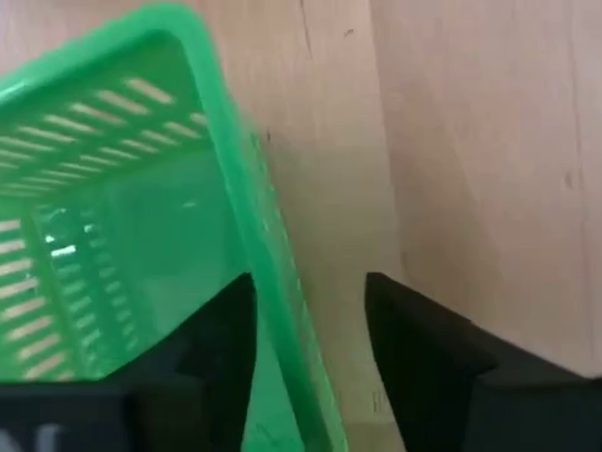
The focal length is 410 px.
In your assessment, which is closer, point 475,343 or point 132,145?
point 475,343

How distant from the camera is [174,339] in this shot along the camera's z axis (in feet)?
0.22

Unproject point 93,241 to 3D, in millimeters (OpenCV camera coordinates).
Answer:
(-71, 5, 136)

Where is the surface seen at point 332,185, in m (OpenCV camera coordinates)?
(0.009, -0.012, 0.124)

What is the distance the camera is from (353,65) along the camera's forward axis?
117 mm

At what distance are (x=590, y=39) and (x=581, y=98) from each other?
0.01m

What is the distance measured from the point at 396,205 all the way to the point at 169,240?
2.86 inches

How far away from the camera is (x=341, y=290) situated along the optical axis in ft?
0.42

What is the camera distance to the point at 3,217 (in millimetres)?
130

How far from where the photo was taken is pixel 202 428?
0.177 feet

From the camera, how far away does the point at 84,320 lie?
14.1 cm

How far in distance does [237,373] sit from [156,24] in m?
0.06

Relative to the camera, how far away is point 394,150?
118mm

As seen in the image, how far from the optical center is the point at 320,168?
124mm

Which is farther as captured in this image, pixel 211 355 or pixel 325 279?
pixel 325 279

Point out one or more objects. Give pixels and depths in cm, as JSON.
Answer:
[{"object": "green basket", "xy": [67, 215], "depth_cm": 13.6}]

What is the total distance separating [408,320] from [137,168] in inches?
3.71

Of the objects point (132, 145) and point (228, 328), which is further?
point (132, 145)
